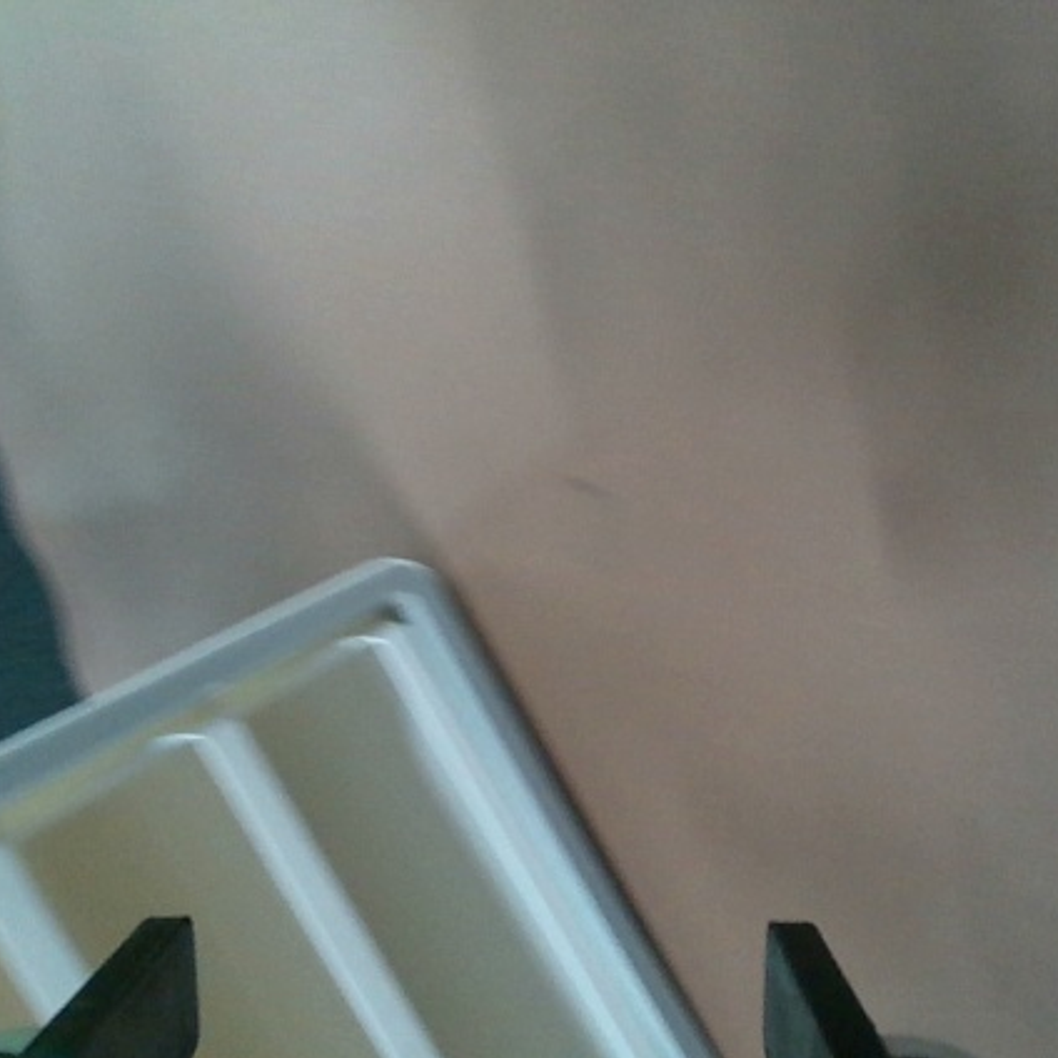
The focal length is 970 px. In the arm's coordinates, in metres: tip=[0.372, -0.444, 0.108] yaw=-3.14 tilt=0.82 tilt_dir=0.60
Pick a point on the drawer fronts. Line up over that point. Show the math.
Drawer fronts: pixel (313, 897)
Going straight down, the gripper lands at: (811, 676)
Gap right in the image: about -0.102 m
Gap up in the image: about -0.073 m
Image right, in the arm's axes = (cos(yaw), sin(yaw)) = (cos(-3.14), sin(-3.14)) = (-1.000, -0.002)
Image up, in the arm's axes = (-sin(yaw), cos(yaw)) = (0.002, -1.000)
Move = gap right * image right + gap up * image up = -0.102 * (-1.000, -0.002) + (-0.073) * (0.002, -1.000) = (0.102, 0.073) m
Goal = tip + move = (0.372, -0.444) + (0.102, 0.073) = (0.474, -0.371) m
Length of the move = sqrt(0.102^2 + 0.073^2) = 0.125 m
Lined up before moving (within 0.02 m)? 0.125 >= 0.02, so no
